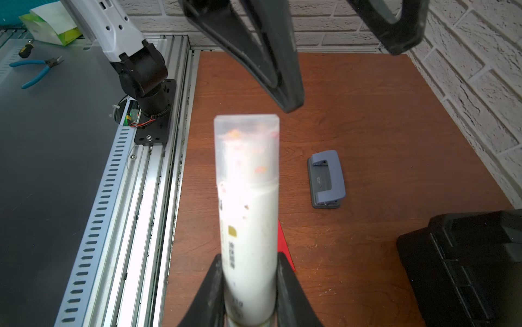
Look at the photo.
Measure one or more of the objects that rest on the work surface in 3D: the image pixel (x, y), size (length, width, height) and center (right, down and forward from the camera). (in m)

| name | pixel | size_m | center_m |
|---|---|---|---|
| gray hole punch | [327, 189] | [0.100, 0.055, 0.050] | [0.128, 0.032, 0.377] |

